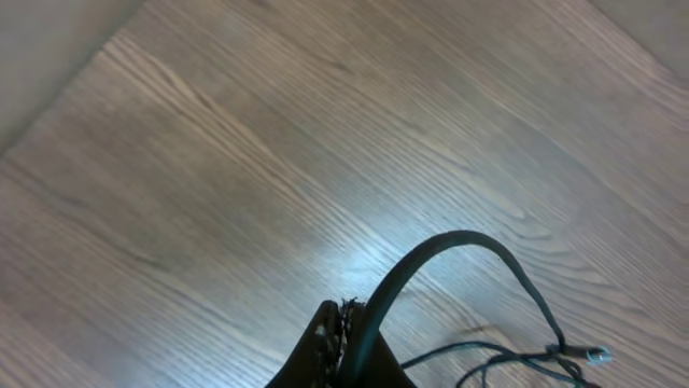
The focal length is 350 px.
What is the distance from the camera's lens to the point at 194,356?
0.35 metres

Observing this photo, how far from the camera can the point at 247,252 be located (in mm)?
365

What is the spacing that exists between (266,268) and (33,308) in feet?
0.75

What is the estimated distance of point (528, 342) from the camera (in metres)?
0.39

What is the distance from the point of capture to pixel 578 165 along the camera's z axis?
409mm

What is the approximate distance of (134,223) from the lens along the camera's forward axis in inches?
13.98

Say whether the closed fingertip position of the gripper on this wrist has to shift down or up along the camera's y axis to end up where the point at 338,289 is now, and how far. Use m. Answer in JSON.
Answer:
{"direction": "down", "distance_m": 0.066}

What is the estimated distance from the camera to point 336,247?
374 mm

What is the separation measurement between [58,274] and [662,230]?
673mm

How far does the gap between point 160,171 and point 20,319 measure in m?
0.20

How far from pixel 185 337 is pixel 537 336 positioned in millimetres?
384

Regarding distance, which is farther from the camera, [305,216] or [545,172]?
[545,172]

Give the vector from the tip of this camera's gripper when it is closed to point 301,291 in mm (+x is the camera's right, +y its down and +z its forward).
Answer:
(-46, 67, 273)

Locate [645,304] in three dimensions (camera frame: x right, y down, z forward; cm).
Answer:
(35.4, 12.9, 40.9)

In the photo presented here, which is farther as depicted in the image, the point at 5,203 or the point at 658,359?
the point at 658,359

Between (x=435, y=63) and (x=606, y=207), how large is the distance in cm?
26.5

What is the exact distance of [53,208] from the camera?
34.8 centimetres

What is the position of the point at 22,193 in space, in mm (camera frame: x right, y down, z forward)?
(-324, -2, 346)

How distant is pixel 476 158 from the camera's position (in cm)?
39.6

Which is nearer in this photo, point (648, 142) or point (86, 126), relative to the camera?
point (86, 126)

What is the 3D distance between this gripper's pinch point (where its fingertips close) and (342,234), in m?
0.28

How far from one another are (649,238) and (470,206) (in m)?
0.23

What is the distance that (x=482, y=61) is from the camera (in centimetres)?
40.3

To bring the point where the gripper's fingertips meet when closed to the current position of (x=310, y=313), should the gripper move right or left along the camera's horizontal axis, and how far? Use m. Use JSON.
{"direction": "left", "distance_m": 0.037}

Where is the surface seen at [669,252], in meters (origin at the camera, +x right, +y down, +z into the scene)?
(0.387, 0.069, 0.416)
